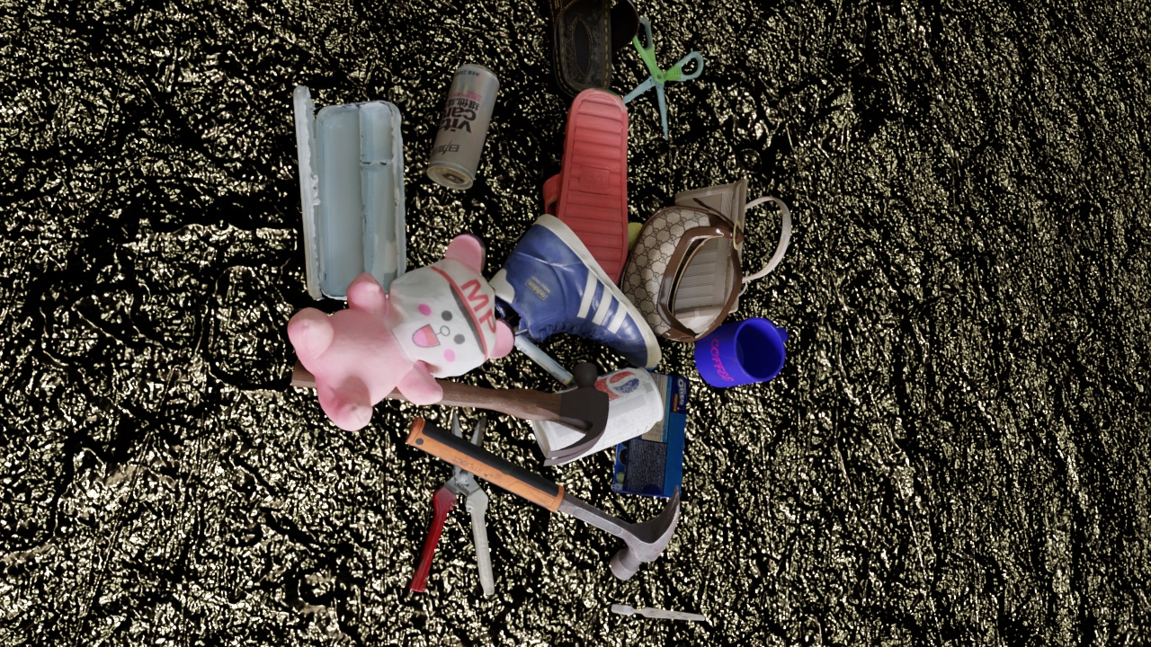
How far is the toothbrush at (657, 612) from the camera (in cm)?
88.1
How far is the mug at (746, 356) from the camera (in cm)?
105.2
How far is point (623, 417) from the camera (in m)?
0.89
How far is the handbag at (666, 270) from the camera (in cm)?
97.3
